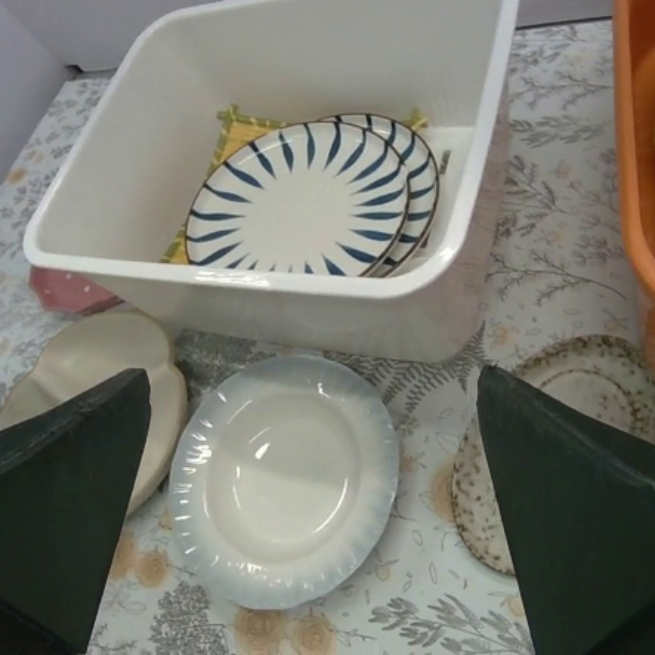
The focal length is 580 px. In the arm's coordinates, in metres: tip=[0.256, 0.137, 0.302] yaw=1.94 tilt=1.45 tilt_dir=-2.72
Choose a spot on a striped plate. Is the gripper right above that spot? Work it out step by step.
Striped plate: pixel (309, 200)
Spot straight below the gripper: (484, 555)
Error right in the picture ≈ -0.105 m
Error up in the picture ≈ 0.300 m
Picture right, in the arm's axes = (cos(yaw), sin(yaw)) = (cos(1.94), sin(1.94)) = (-0.361, 0.933)
Picture up, in the arm's axes = (-sin(yaw), cos(yaw)) = (-0.933, -0.361)
Move = error right × picture right + error up × picture up = -0.105 × (-0.361, 0.933) + 0.300 × (-0.933, -0.361) = (-0.242, -0.206) m
Target = tip + move = (0.256, 0.137) + (-0.242, -0.206) = (0.014, -0.069) m
Distance to move = √((-0.242)² + (-0.206)²) = 0.318 m
Lined up (within 0.02 m)? 0.318 ≥ 0.02, so no
